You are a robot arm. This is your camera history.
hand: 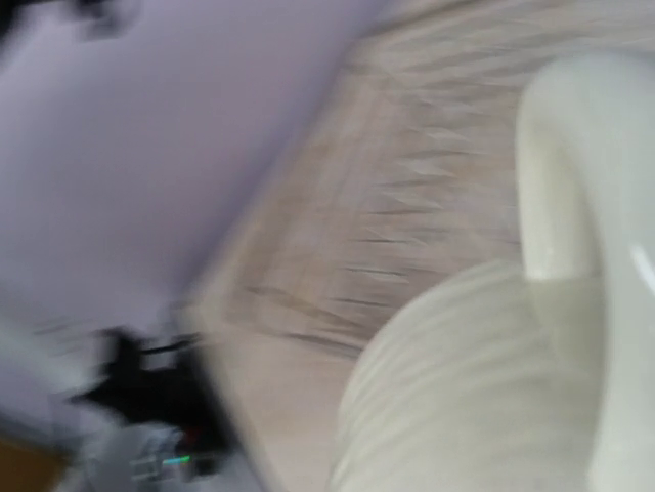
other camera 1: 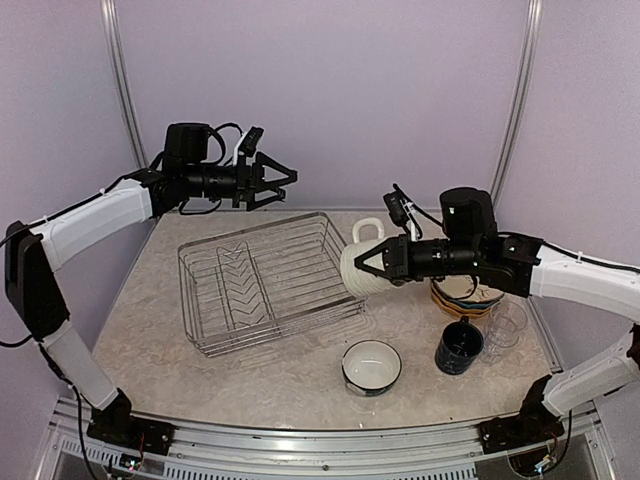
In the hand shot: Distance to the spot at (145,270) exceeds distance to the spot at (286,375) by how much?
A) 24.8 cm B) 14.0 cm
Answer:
A)
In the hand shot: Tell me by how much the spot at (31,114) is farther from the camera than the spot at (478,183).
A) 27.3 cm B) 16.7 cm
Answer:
B)
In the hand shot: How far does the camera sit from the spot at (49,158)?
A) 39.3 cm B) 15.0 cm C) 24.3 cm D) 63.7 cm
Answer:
D)
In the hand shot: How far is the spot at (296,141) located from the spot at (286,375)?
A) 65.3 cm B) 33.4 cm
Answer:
B)
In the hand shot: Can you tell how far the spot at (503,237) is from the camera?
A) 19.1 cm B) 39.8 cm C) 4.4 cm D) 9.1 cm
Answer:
B)
